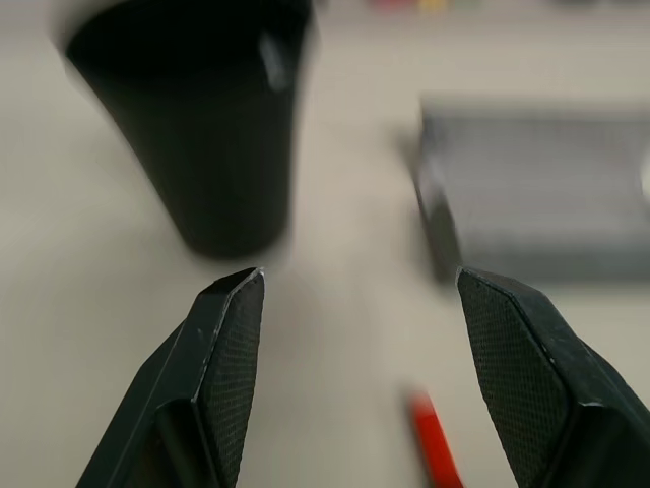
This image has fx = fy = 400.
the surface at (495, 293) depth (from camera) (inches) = 3.2
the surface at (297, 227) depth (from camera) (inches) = 8.6
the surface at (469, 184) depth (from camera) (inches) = 9.4
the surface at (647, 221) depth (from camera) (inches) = 9.2
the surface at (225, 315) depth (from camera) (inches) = 2.9
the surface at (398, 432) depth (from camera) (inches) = 6.1
